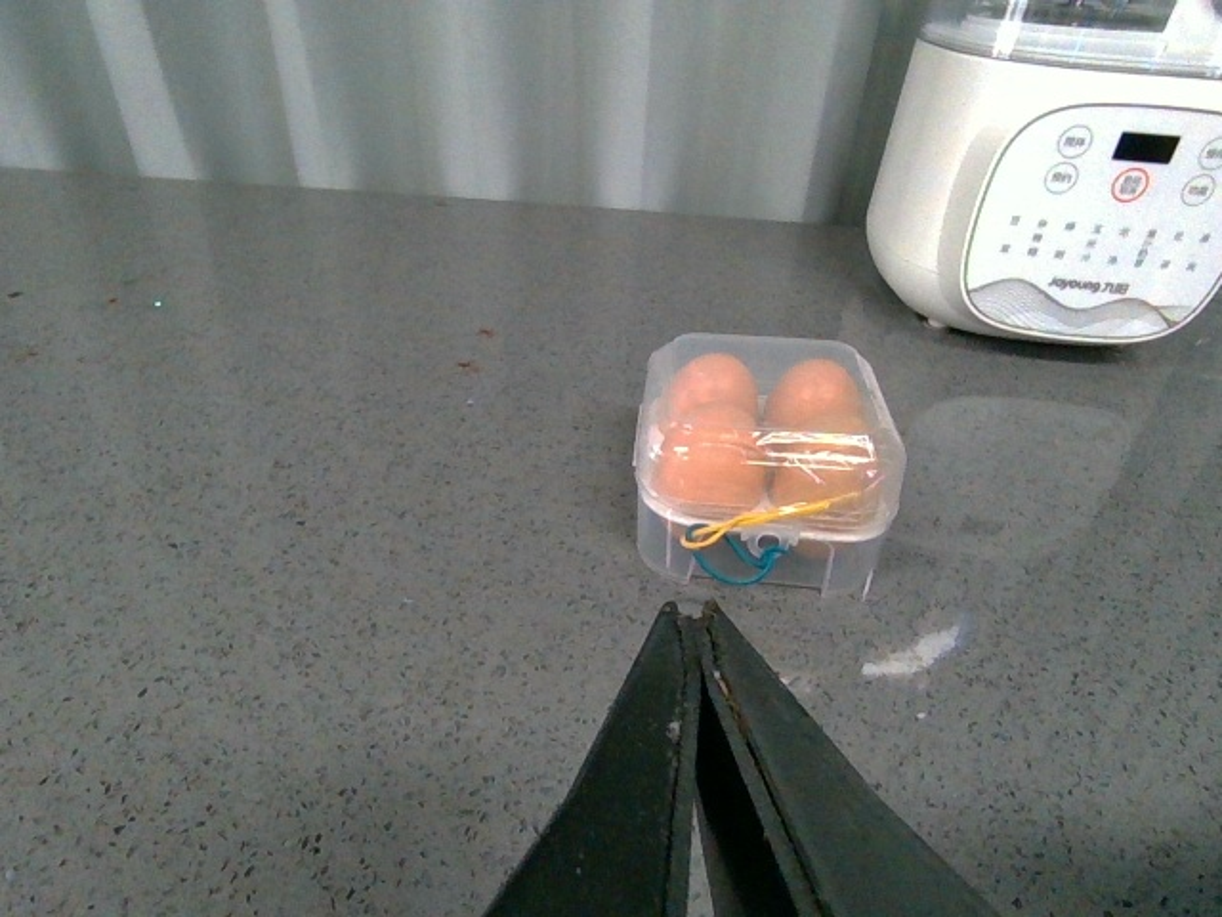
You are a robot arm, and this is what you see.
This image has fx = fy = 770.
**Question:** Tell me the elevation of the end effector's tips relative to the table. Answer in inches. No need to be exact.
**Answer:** 5 in

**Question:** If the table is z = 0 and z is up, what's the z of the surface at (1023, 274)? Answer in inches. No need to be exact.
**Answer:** 2 in

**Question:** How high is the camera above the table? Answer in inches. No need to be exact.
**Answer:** 8 in

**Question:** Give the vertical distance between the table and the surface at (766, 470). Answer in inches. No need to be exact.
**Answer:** 2 in

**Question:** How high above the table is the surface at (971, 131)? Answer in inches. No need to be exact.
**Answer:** 5 in

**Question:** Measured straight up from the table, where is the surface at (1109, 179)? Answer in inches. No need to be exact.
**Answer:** 5 in

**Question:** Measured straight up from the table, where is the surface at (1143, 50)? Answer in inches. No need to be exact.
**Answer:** 7 in

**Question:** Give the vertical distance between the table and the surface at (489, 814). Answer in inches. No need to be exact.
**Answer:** 0 in

